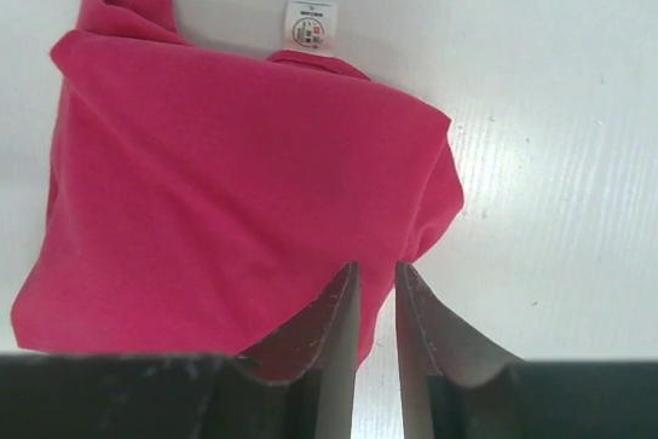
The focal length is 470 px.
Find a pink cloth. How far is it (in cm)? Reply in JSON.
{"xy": [221, 180], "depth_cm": 20.8}
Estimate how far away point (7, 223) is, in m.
0.26
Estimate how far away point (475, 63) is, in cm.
25.2
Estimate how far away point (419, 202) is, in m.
0.21
